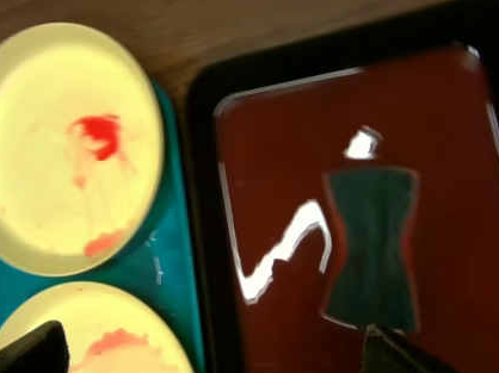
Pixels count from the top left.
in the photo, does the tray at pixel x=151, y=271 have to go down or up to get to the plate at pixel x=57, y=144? up
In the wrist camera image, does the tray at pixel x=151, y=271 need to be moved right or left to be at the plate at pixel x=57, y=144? left
